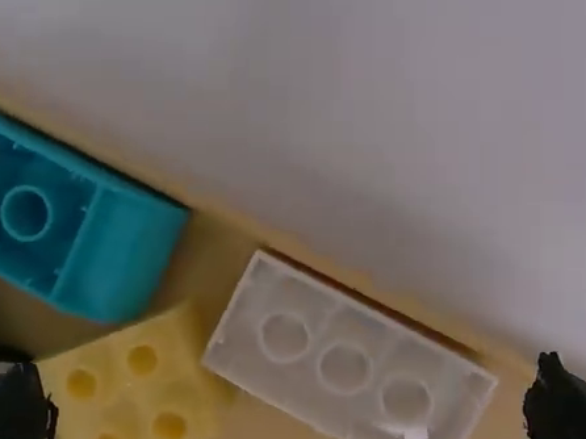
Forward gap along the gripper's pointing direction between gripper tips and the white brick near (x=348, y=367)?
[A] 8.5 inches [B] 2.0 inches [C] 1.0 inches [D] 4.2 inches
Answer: C
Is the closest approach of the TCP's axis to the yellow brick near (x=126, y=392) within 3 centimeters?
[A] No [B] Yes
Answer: A
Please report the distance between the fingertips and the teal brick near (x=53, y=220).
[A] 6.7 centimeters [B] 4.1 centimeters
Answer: A
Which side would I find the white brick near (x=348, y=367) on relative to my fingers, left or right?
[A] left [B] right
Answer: B
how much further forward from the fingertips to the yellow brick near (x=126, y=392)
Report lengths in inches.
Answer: 0.7 inches
